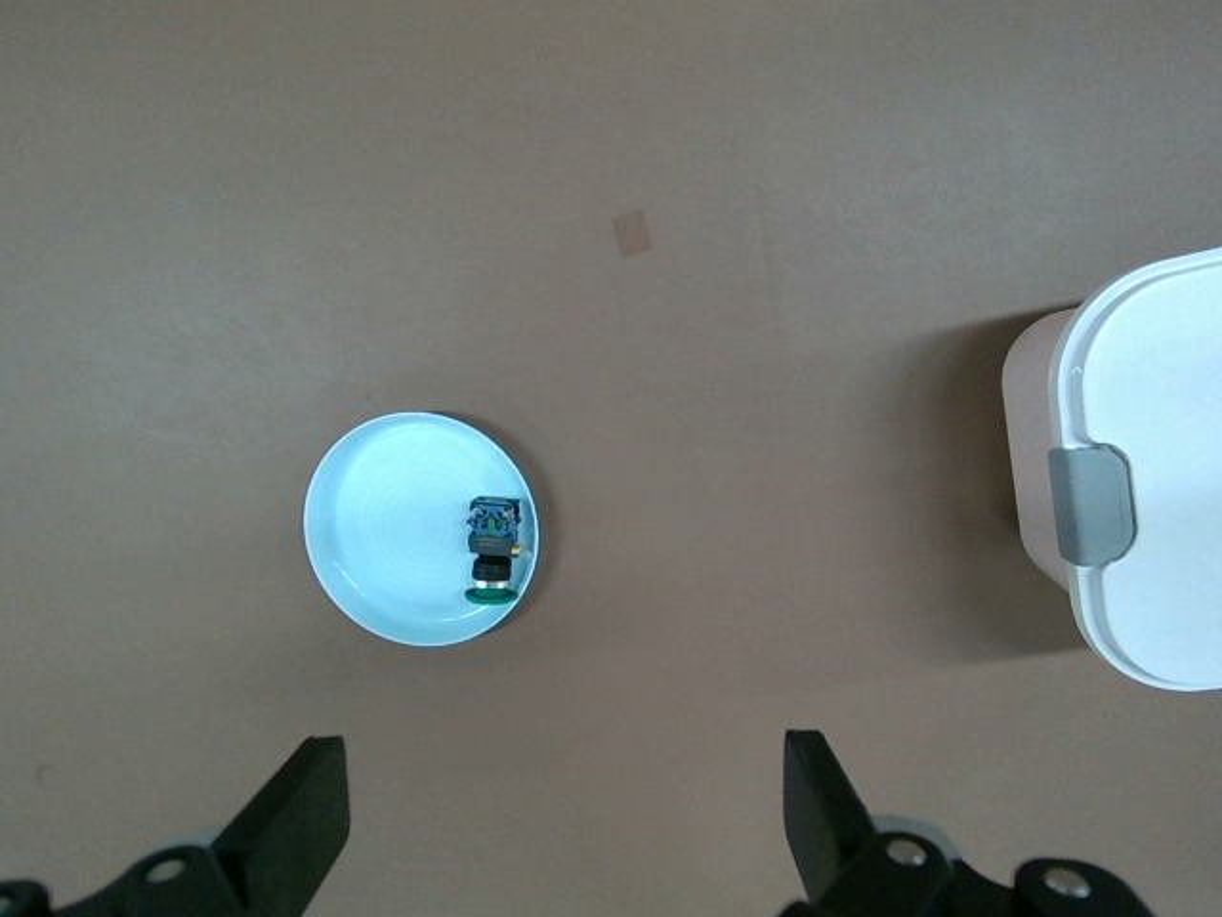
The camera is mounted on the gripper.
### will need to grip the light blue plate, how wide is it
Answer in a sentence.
Measured across, the light blue plate comes to 185 mm.

